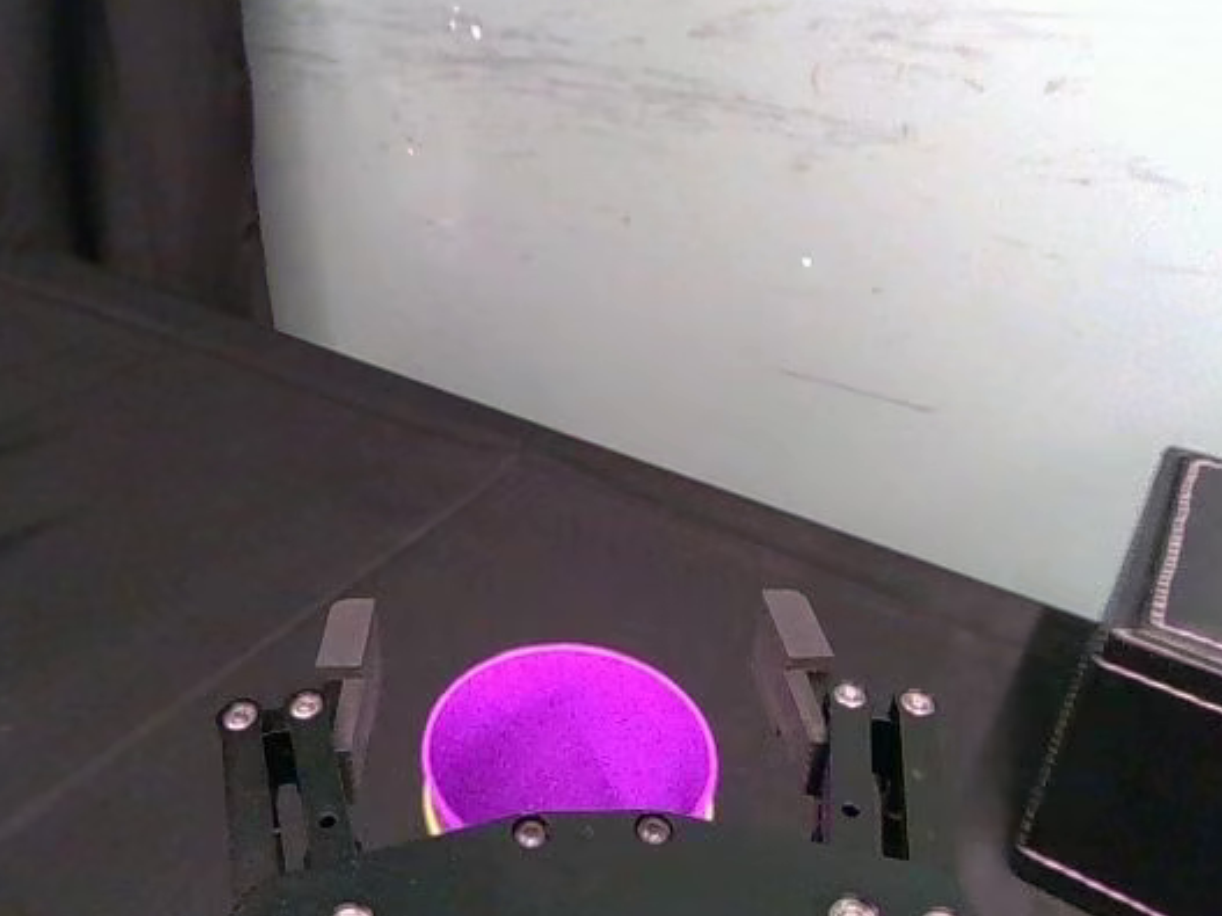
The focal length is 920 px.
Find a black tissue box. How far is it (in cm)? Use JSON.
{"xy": [1132, 826], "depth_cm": 24.4}
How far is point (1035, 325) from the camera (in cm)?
58.5
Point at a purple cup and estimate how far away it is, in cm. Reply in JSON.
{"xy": [550, 727], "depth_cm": 22.7}
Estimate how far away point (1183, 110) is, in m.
0.499
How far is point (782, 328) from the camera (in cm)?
69.8
